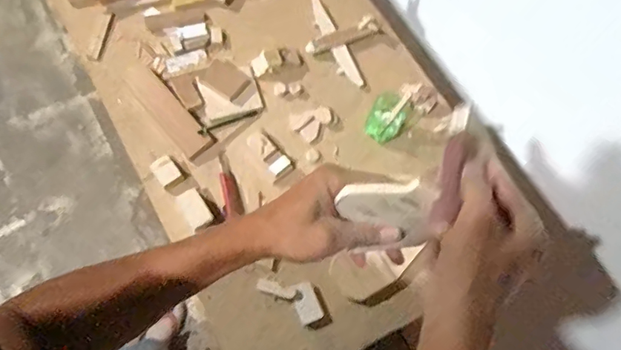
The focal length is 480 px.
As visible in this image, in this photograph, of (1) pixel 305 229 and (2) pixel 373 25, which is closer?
(1) pixel 305 229

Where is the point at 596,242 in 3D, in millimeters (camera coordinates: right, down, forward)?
(593, 142, 1048)

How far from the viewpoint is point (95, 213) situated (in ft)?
5.183

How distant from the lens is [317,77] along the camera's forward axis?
870 millimetres

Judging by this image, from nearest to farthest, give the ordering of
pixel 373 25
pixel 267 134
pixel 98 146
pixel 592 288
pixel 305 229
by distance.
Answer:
pixel 305 229, pixel 267 134, pixel 373 25, pixel 592 288, pixel 98 146

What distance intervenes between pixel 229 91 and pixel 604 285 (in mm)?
864

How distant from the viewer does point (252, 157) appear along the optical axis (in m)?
0.782

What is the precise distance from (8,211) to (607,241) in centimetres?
167.8

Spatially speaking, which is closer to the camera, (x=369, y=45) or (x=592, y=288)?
(x=369, y=45)

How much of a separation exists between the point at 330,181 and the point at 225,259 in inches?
4.39

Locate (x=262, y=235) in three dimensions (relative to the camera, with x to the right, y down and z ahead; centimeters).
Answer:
(-4.1, 5.1, 39.7)

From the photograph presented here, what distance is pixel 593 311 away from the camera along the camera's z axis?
1.056 m

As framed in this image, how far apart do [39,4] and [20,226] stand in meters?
0.823

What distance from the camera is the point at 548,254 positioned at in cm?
110.1

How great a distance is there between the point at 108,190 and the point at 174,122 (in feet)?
3.025

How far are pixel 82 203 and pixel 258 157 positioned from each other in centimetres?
106.3

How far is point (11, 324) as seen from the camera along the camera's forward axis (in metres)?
0.353

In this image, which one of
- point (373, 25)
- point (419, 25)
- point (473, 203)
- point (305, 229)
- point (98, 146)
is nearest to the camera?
point (473, 203)

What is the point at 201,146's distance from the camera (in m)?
0.798

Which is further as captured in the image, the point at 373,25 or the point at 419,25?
the point at 419,25

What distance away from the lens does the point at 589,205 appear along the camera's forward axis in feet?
3.466

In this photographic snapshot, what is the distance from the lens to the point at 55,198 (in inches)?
61.20

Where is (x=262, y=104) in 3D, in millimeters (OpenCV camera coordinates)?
(-86, -122, 838)
